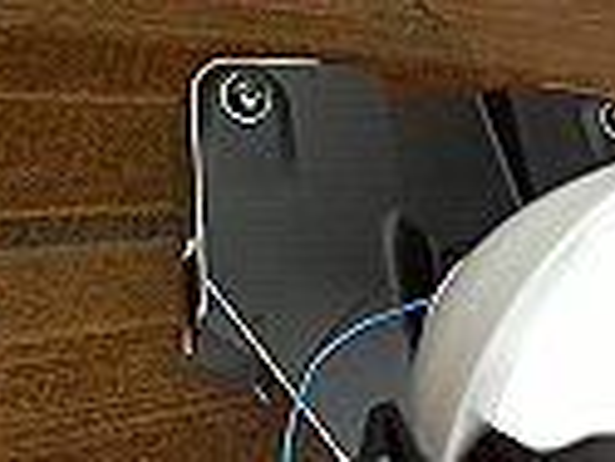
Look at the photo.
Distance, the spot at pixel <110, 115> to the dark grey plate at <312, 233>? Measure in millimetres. about 446 mm
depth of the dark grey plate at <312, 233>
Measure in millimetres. about 457 mm
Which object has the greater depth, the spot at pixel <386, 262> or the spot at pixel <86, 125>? the spot at pixel <86, 125>
